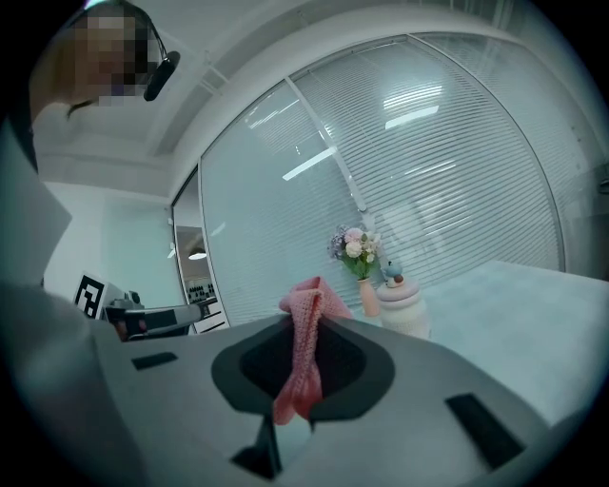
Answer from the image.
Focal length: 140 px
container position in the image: <401, 307>
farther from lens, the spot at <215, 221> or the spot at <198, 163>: the spot at <198, 163>
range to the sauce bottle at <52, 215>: not in frame
